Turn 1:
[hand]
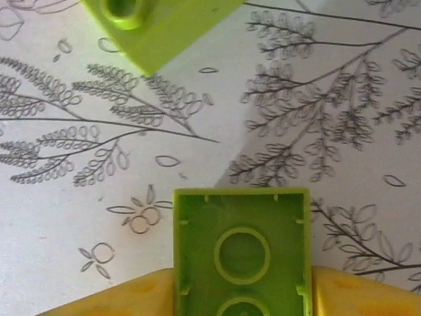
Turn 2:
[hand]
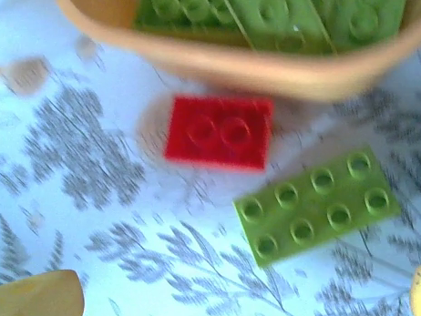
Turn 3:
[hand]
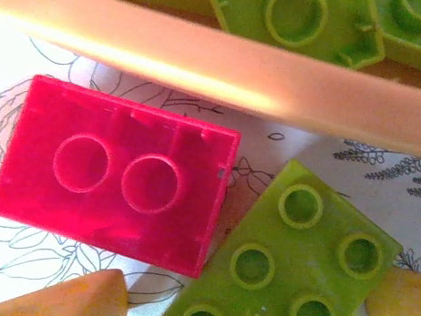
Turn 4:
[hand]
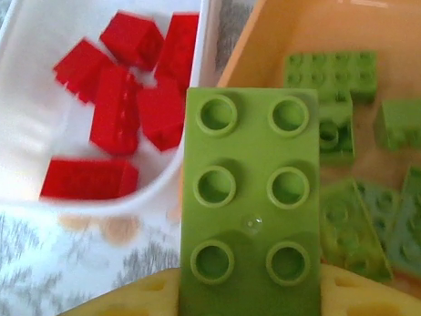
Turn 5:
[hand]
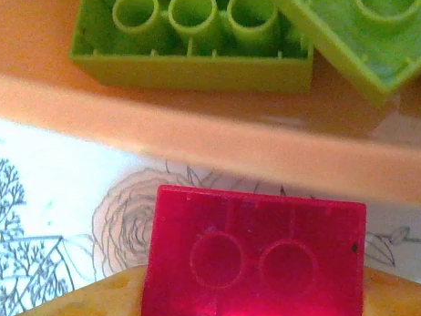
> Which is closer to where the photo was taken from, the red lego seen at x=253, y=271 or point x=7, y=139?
The red lego seen at x=253, y=271
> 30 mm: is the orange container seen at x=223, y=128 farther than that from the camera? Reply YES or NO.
YES
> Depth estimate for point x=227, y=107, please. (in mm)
108 mm
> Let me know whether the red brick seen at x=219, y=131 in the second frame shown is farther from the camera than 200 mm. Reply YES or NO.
NO
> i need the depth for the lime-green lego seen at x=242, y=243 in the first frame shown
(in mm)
85 mm
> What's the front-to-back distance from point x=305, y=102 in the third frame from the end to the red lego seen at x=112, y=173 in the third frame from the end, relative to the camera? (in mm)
47 mm
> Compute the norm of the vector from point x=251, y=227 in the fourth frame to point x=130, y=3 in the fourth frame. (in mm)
320 mm
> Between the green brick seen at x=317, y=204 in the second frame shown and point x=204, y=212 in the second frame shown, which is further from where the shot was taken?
Point x=204, y=212 in the second frame shown
